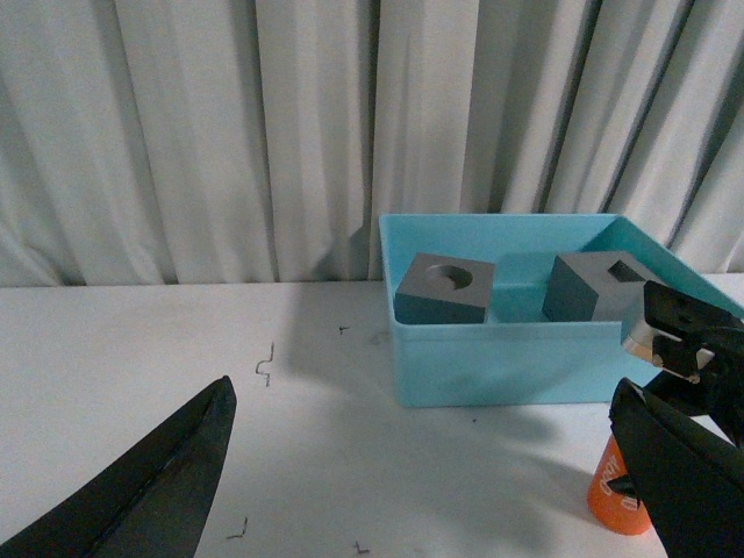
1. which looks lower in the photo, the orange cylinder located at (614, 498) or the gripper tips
the orange cylinder located at (614, 498)
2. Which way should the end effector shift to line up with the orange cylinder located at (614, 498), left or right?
right
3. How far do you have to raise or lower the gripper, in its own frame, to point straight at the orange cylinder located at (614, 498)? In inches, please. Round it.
down: 9 in
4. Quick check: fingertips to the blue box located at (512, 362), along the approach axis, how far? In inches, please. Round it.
~9 in
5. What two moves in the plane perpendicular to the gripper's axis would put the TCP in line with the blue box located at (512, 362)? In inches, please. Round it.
right: 4 in, then down: 7 in
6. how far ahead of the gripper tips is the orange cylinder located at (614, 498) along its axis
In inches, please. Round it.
~5 in
